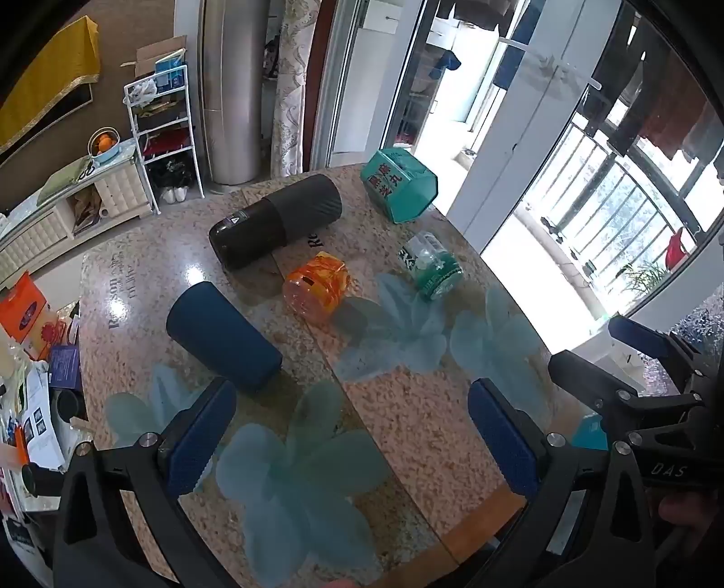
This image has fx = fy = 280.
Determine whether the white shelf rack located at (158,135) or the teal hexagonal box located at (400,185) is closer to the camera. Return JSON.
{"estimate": "teal hexagonal box"}

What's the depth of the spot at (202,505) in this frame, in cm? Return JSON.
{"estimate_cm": 19.8}

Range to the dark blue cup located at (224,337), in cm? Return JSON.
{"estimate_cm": 24.1}

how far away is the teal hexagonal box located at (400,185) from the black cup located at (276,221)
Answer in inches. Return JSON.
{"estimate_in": 7.6}

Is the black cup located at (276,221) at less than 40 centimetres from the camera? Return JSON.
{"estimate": true}

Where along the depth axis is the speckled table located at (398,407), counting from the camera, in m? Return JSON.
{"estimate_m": 0.302}

